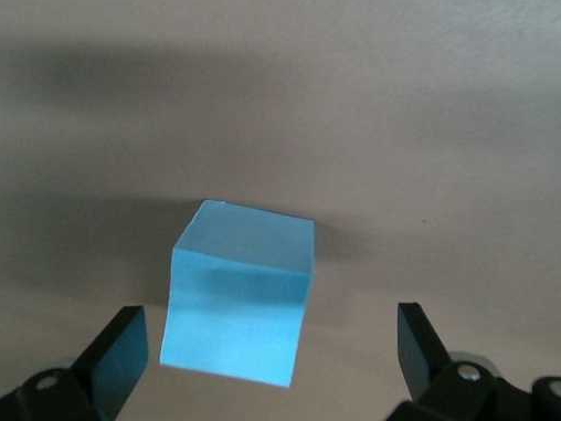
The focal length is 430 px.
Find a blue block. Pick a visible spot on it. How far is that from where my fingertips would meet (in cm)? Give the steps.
Where the fingertips would meet: at (272, 313), depth ≈ 16.4 cm
Blue block: at (243, 260), depth ≈ 17.9 cm
Ahead = object depth - fingertip depth = 17.9 - 16.4 = 1.5 cm
Right of the fingertips ≈ -1.3 cm
Down from the fingertips ≈ -1.7 cm
Straight-line distance = √(ahead² + right² + down²) = √(1.5² + (-1.3)² + (-1.7)²) = 2.6 cm
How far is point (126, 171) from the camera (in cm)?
23.7
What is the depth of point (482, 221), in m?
0.24
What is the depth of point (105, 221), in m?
0.24
